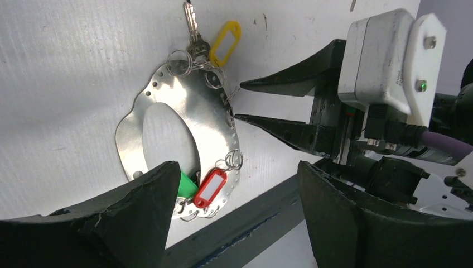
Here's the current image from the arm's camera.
Is the Euclidean distance from the gripper fingertips to the yellow-tagged key seen at (222, 48) greater than 8 cm?
[A] Yes
[B] No
Answer: A
Hey, is the green tag seen at (188, 187) at most 7 cm away from the gripper's fingertips if you measure in a straight line?
[A] Yes
[B] No
Answer: B
